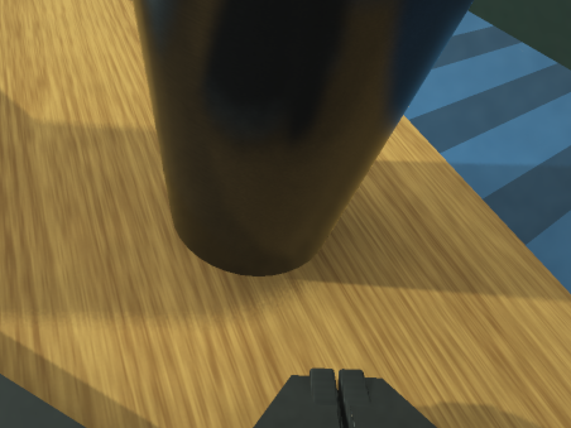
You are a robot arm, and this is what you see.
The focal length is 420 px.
Compare the depth of the cup at <282, 99> and the surface at <47, 115>. Which is farther?
a) the surface at <47, 115>
b) the cup at <282, 99>
Answer:
a)
Not the pixel distance, the real one: how far is the surface at <425, 89> from the cup at <282, 99>?
a) 7 inches
b) 4 inches
c) 2 inches
d) 1 inch
Answer:
a)
Tell me how far it is between the surface at <514, 76> and the surface at <47, 115>.
a) 4 inches
b) 9 inches
Answer:
b)
Now find how far the surface at <450, 345> is from the surface at <340, 374>.
a) 1 inch
b) 2 inches
Answer:
b)
